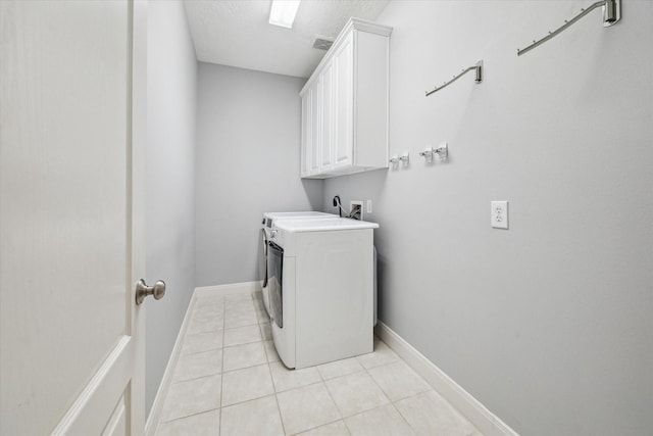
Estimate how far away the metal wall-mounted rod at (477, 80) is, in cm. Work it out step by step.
Edge pixels: (425, 96), (483, 64)
Real size ≈ 33.0 cm
Size in the image = √((483 − 425)² + (96 − 64)²) = 66 px
Focal length ≈ 270 px
Distance from the camera = focal length × real size ÷ size in the image = 270 × 33.0 ÷ 66 = 135.0 cm
